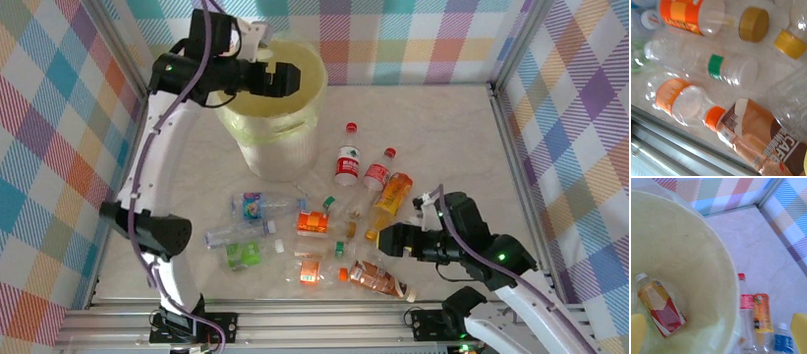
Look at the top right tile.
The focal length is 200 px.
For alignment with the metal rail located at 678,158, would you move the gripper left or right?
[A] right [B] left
B
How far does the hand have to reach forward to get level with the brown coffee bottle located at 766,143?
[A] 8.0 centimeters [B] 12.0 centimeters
A
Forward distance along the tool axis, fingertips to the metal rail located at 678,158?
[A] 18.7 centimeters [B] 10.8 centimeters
A
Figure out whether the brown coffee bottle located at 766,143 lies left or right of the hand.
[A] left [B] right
B
